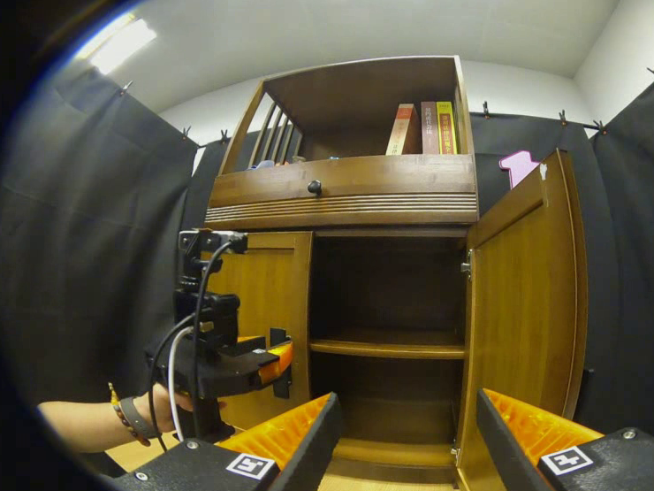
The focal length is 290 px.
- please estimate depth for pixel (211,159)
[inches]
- 54.9 in, roughly.
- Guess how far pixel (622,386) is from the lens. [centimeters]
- Its depth is about 43.8 cm.
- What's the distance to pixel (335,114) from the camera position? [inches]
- 36.9 in or so.
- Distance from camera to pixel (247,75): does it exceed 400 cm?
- no
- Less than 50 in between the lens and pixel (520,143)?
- yes
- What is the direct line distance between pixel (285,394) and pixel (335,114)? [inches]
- Roughly 38.5 in in a straight line.
